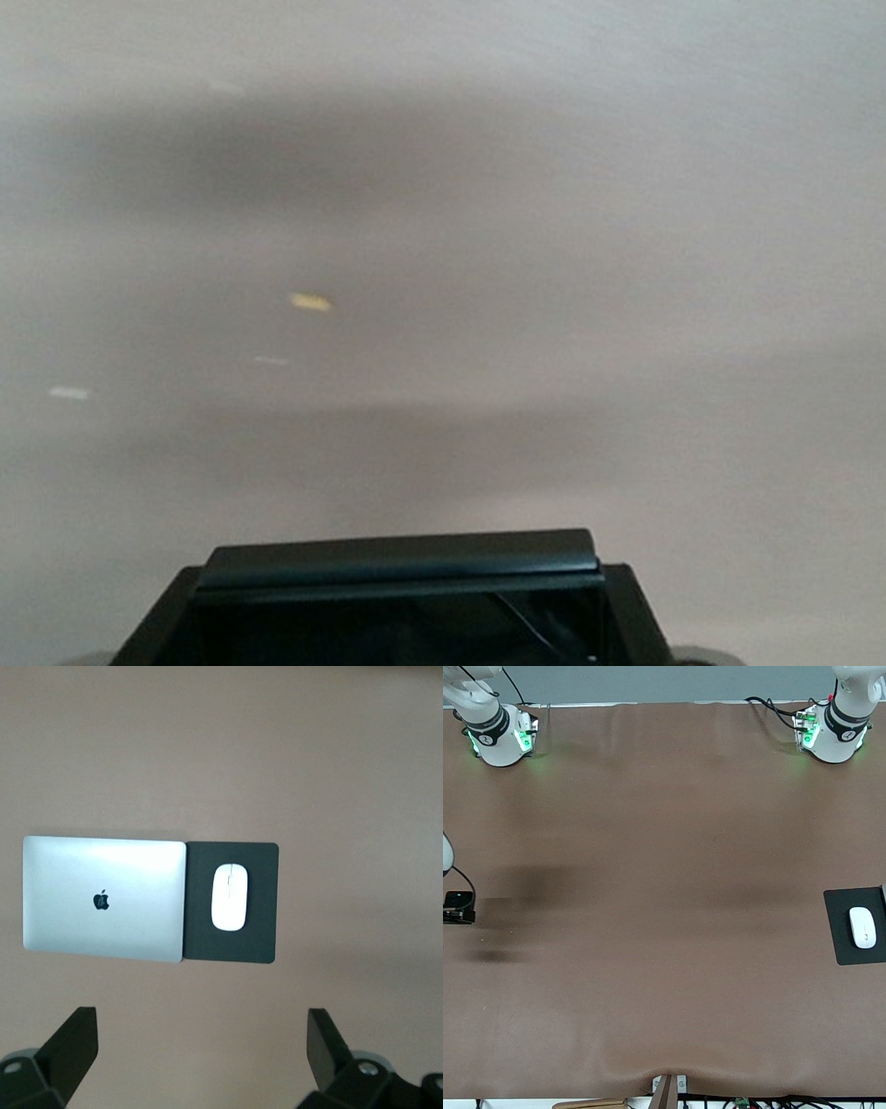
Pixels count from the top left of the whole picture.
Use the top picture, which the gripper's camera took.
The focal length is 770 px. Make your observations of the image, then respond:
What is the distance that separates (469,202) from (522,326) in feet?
0.128

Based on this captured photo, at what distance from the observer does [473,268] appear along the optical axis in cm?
21.8

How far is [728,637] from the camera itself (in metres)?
0.254

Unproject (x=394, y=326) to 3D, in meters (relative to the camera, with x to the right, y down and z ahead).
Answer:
(-0.014, -0.002, 0.225)

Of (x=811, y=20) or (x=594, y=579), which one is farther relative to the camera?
(x=811, y=20)

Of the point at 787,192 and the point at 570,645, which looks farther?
the point at 787,192

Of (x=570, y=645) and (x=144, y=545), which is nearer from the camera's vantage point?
(x=570, y=645)

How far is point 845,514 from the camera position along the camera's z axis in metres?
0.238

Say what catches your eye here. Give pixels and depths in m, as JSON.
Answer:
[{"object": "phone", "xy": [398, 662], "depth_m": 0.143}]

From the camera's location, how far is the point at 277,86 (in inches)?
8.05

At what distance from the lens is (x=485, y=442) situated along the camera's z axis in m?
0.235

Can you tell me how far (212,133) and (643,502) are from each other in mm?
168

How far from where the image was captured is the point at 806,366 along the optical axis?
22.4cm

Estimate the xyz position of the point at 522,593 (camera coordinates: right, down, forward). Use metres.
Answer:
(0.014, 0.047, 0.139)

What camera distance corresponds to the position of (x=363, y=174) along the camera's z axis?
21.1 centimetres

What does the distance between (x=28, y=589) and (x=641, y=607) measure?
216mm

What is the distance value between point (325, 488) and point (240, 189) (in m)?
0.095

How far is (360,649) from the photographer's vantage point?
143mm
